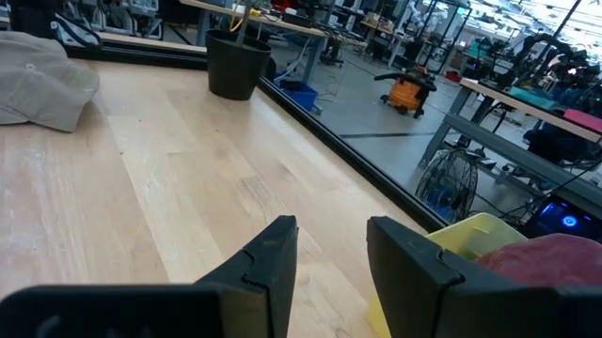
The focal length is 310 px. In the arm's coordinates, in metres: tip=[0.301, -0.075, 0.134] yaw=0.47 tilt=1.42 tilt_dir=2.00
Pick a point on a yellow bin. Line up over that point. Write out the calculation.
Yellow bin: at (482, 234)
Where the gripper would land: below the picture
Gap right in the picture: about 0.215 m
Gap up in the picture: about 0.162 m
Picture right, in the arm's axes = (cos(yaw), sin(yaw)) = (cos(0.47), sin(0.47)) = (0.892, 0.453)
Picture up, in the arm's axes = (-sin(yaw), cos(yaw)) = (-0.453, 0.892)
Move = gap right * picture right + gap up * picture up = 0.215 * (0.892, 0.453) + 0.162 * (-0.453, 0.892) = (0.118, 0.242) m
Target = tip + move = (0.301, -0.075) + (0.118, 0.242) = (0.419, 0.167) m
Length of the move = sqrt(0.118^2 + 0.242^2) = 0.269 m
Lined up already (within 0.02 m)? 0.269 >= 0.02, so no
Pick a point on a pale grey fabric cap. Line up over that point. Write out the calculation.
Pale grey fabric cap: at (49, 85)
Where the gripper would land: below the picture
Gap right in the picture: about -0.272 m
Gap up in the picture: about 0.244 m
Picture right, in the arm's axes = (cos(yaw), sin(yaw)) = (cos(0.47), sin(0.47)) = (0.892, 0.453)
Picture up, in the arm's axes = (-sin(yaw), cos(yaw)) = (-0.453, 0.892)
Move = gap right * picture right + gap up * picture up = -0.272 * (0.892, 0.453) + 0.244 * (-0.453, 0.892) = (-0.353, 0.094) m
Target = tip + move = (0.301, -0.075) + (-0.353, 0.094) = (-0.052, 0.019) m
Length of the move = sqrt((-0.353)^2 + 0.094^2) = 0.365 m
Lined up already (within 0.02 m)? 0.365 >= 0.02, so no
